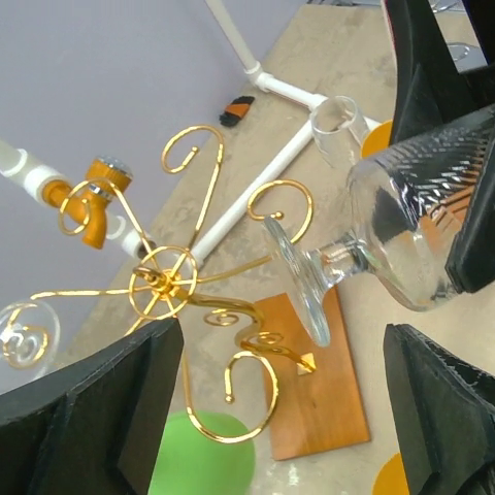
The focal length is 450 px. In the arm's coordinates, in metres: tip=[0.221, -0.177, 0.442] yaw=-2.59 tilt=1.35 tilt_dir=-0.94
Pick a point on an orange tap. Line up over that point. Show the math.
Orange tap: at (89, 203)
Going straight down, the gripper lands at: (423, 439)
Offset right in the image ≈ -0.251 m
Offset up in the image ≈ 0.185 m
Image right, in the arm's axes = (cos(yaw), sin(yaw)) = (cos(-2.59), sin(-2.59)) = (-0.852, -0.524)
Image up, in the arm's axes = (-sin(yaw), cos(yaw)) = (0.524, -0.852)
Move = offset right × image right + offset up × image up = -0.251 × (-0.852, -0.524) + 0.185 × (0.524, -0.852) = (0.311, -0.026) m
Goal = tip + move = (0.221, -0.177) + (0.311, -0.026) = (0.532, -0.203) m
Length of the move = √(0.311² + (-0.026)²) = 0.312 m
Already lined up (within 0.02 m)? 0.312 ≥ 0.02, so no
